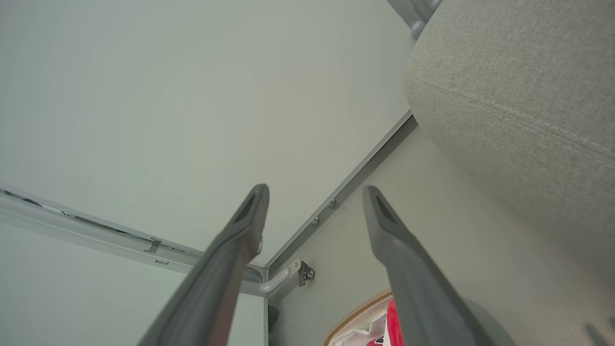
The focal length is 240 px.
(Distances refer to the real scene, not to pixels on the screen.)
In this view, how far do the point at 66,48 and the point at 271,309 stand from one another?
37.10 inches

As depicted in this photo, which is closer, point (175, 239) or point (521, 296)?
point (521, 296)

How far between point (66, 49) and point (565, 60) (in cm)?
76.9

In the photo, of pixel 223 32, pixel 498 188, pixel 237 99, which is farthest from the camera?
pixel 237 99

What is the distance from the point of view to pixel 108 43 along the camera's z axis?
1.540 feet

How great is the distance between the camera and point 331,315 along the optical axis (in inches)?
26.23

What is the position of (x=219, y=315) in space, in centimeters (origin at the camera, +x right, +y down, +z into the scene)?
(-2.4, 3.8, 6.3)

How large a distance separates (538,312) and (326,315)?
0.494 m

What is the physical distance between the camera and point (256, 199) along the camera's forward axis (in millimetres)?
98

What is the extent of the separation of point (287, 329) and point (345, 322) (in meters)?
0.448

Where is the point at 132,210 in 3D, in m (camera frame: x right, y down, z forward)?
(-0.532, 0.113, 0.706)

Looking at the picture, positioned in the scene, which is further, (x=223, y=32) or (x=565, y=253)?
(x=223, y=32)

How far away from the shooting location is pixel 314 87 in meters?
0.594

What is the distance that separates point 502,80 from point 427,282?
22.1cm

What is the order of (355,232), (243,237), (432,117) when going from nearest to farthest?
(243,237) → (432,117) → (355,232)

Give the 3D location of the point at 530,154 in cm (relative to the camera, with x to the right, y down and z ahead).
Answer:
(17.7, -1.5, 18.2)

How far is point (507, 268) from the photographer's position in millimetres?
397

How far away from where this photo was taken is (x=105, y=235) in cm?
68.3

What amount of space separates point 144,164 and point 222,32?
401mm

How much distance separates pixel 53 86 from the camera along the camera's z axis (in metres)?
0.492

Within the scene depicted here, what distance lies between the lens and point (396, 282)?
2.86 inches

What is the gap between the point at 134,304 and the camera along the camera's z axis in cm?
58.0
